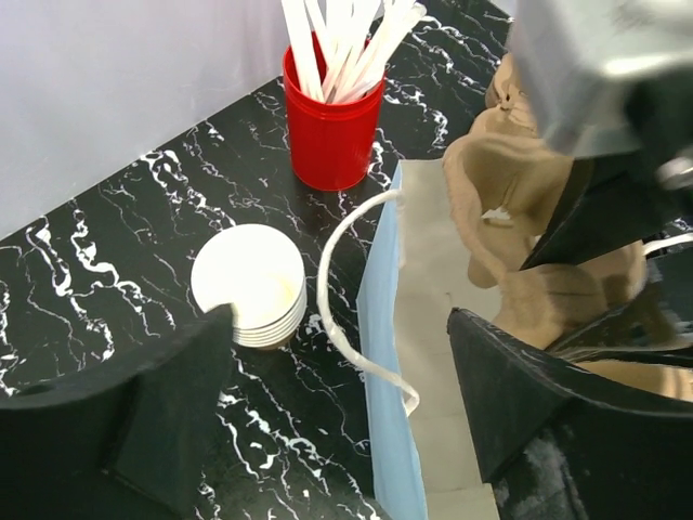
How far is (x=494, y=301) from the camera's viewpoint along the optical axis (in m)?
0.50

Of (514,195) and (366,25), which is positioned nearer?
(514,195)

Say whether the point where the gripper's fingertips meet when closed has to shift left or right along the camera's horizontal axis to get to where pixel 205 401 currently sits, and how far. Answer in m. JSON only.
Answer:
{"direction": "left", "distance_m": 0.037}

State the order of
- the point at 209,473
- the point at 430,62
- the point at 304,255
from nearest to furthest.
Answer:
the point at 209,473 < the point at 304,255 < the point at 430,62

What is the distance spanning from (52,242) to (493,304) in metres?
0.53

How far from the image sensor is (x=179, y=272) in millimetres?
493

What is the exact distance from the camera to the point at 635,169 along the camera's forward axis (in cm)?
15.0

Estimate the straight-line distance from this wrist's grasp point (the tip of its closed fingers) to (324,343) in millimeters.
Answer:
332

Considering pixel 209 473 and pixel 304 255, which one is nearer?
pixel 209 473

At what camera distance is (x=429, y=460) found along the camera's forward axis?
432 millimetres

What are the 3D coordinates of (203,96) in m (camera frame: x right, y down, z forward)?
(-0.189, -0.218, 0.547)

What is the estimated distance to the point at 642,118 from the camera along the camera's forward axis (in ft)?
0.24

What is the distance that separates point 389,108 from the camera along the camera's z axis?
60.3cm

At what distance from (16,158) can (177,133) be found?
0.18 metres

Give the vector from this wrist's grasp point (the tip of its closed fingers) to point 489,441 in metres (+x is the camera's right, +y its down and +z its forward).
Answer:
(0.037, 0.025, -0.045)

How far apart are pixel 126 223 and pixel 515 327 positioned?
47.9 cm

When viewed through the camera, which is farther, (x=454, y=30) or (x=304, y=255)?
(x=454, y=30)

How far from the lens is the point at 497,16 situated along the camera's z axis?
2.270 ft

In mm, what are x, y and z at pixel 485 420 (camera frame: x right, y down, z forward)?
(35, 40, 107)

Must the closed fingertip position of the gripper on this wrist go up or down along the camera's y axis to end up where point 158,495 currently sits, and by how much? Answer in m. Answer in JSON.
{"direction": "down", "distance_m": 0.029}

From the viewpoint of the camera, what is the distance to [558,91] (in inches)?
3.26

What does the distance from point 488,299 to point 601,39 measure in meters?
0.45

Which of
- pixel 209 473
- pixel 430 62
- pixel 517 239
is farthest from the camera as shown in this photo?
pixel 430 62

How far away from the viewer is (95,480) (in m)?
0.07

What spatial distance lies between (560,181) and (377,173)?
33.5 centimetres

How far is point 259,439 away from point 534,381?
0.40 m

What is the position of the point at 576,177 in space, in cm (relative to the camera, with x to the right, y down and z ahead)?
(9.1, -3.4, 16.6)
